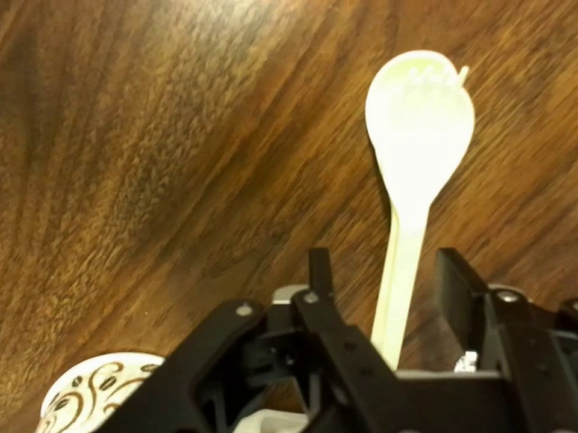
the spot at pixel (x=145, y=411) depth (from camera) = 8.5 cm.
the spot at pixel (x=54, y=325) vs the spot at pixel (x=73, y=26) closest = The spot at pixel (x=73, y=26).
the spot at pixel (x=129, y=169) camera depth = 18.7 cm.
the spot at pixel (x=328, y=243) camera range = 20.5 cm.
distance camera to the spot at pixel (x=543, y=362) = 8.9 cm.
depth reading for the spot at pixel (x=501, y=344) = 9.6 cm.
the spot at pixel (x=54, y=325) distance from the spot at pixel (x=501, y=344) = 19.9 cm.
